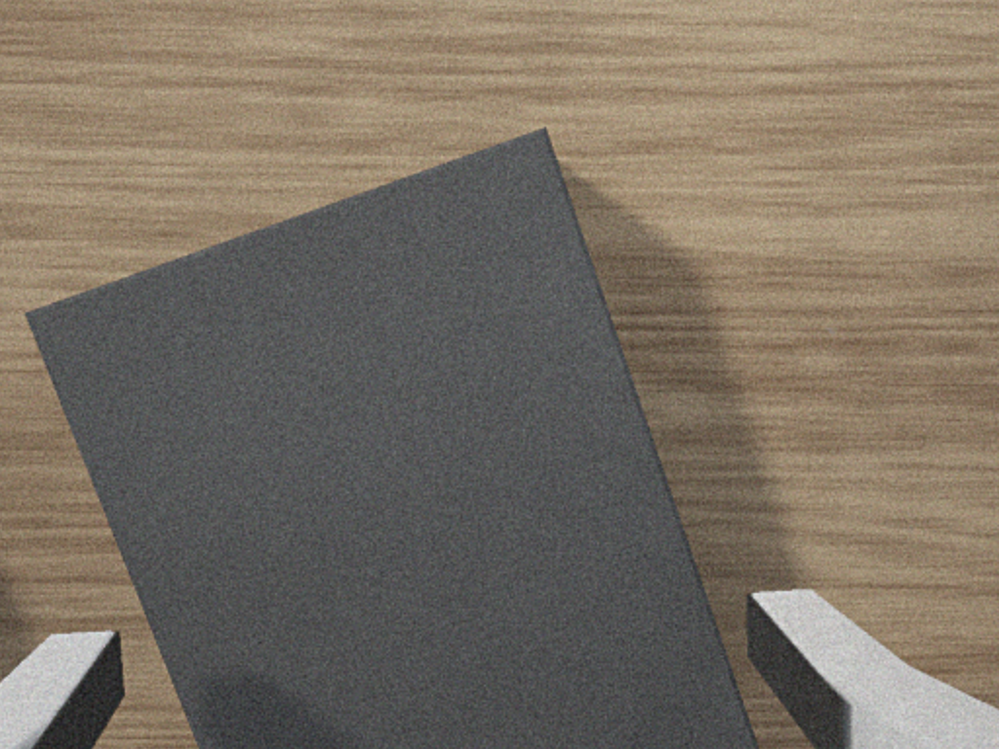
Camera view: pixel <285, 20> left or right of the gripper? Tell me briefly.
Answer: To grasp pixel <285, 20>, the jaws have to slide left.
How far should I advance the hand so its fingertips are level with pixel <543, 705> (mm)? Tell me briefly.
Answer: Only counting the approach direction, pixel <543, 705> is forward of the fingertip plane by 14 millimetres.
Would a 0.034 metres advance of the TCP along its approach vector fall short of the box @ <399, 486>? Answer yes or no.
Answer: No.
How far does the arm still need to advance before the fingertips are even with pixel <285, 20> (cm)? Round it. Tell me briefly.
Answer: The axial distance from the jaws to pixel <285, 20> is 4 centimetres.
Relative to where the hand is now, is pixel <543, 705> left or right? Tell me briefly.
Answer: For alignment with pixel <543, 705>, the direction of travel is right.
